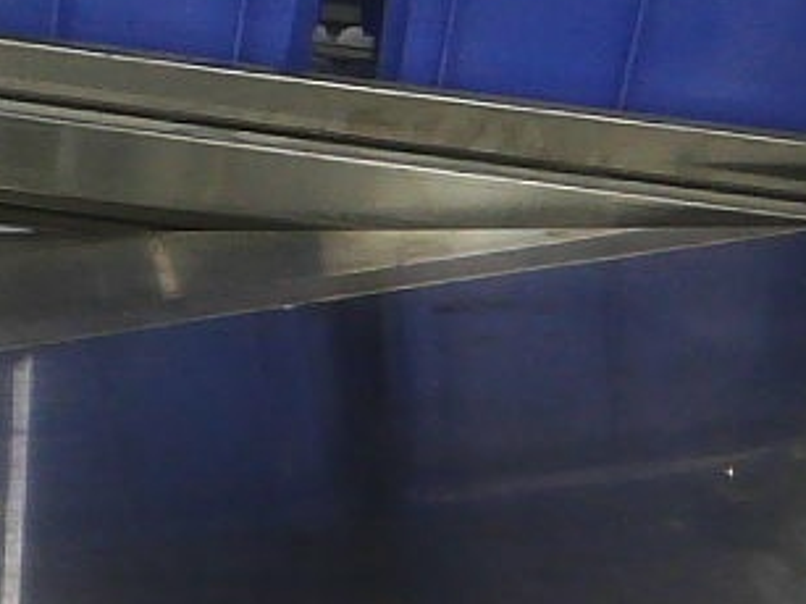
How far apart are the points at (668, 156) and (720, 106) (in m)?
0.057
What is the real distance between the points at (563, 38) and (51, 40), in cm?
28.0
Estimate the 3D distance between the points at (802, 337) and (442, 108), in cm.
25.8
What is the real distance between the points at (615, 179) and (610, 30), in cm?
8.5
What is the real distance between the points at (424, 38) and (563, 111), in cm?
8.6
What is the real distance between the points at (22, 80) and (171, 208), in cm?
11.0
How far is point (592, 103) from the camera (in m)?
0.713
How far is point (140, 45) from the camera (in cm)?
70.9
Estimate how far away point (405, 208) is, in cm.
66.9
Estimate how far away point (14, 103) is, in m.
0.678
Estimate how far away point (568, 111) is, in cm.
70.2
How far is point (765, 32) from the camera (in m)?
0.694
